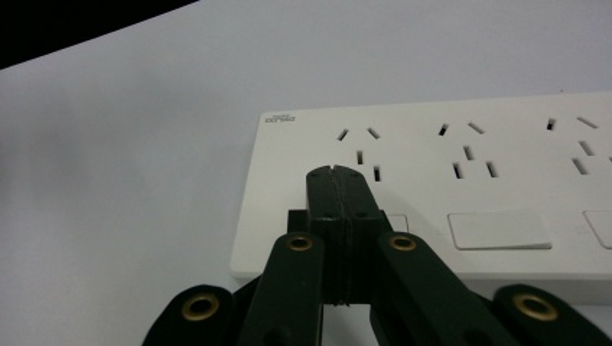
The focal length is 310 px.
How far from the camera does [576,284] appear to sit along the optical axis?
98 mm

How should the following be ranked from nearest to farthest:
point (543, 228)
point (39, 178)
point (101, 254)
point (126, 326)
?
point (543, 228) → point (126, 326) → point (101, 254) → point (39, 178)

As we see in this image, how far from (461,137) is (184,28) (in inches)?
10.54

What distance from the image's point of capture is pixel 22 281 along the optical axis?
14.5cm

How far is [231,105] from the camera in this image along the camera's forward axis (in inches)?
8.23

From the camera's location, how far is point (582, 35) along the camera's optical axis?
0.686ft

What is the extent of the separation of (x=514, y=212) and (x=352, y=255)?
71mm

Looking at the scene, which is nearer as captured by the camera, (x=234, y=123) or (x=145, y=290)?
(x=145, y=290)

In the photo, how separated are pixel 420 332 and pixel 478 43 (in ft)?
0.753

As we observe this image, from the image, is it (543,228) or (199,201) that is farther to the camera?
(199,201)

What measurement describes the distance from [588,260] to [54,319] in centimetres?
20.0

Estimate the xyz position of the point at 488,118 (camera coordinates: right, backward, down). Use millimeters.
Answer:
(82, -139, -24)

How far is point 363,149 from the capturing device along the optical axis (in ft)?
0.450

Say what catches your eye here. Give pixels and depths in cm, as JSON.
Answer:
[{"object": "strip", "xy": [449, 160], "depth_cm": 12.7}]

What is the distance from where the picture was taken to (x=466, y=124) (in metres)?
0.138

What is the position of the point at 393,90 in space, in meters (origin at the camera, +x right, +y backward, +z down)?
(0.056, -0.198, -0.052)

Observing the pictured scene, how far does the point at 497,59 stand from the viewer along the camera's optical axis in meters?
0.205

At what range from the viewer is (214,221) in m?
0.153
